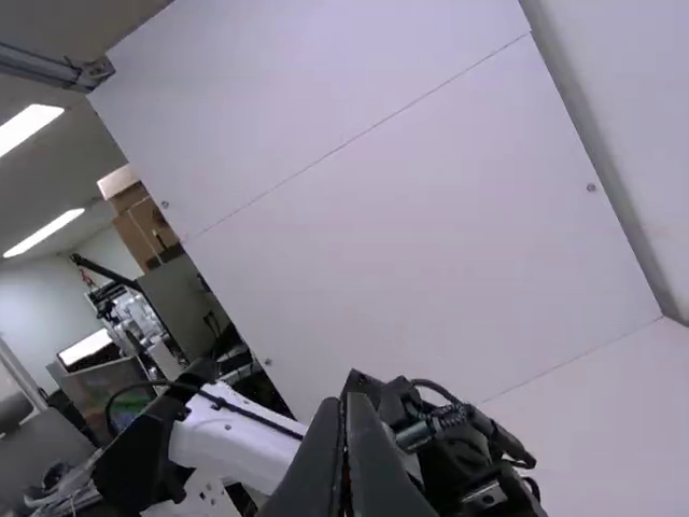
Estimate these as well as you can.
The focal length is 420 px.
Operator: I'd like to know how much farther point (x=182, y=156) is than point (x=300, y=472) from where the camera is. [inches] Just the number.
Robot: 30.2
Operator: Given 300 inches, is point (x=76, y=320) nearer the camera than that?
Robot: yes
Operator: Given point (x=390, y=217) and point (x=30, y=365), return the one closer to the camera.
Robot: point (x=390, y=217)
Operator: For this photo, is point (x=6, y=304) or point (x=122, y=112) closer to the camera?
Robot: point (x=122, y=112)
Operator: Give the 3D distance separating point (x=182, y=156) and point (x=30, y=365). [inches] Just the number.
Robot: 161.6
